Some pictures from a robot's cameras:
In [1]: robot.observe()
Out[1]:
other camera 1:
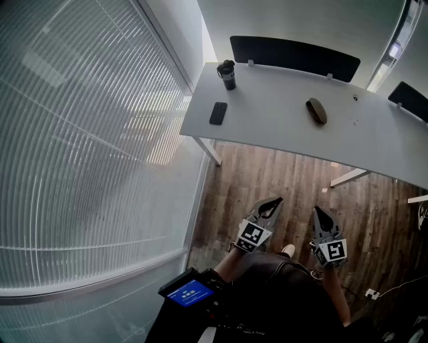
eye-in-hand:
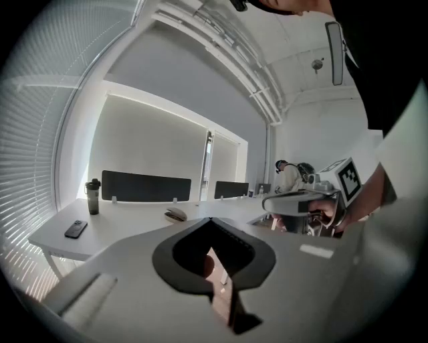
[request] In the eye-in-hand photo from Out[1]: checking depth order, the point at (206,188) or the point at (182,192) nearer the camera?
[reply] The point at (182,192), it seems.
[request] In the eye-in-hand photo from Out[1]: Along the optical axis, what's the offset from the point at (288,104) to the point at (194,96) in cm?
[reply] About -144cm.
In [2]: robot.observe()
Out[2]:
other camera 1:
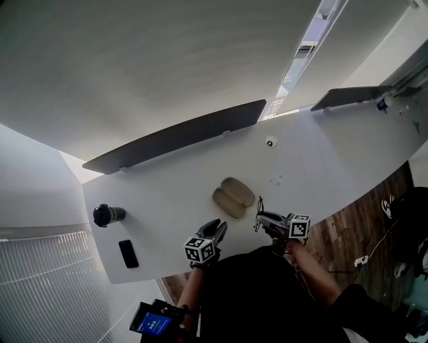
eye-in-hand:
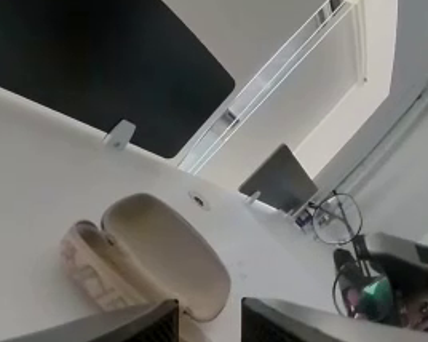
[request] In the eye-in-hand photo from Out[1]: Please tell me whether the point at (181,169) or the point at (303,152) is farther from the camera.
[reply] the point at (303,152)
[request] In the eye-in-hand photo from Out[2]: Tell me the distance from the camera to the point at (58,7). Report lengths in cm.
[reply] Approximately 25cm.
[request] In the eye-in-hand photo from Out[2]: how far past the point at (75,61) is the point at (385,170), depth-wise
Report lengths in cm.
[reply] 229cm farther.
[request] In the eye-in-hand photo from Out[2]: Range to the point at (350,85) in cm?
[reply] I'd estimate 144cm.
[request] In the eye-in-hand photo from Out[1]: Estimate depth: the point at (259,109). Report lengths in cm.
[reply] Looks like 239cm.
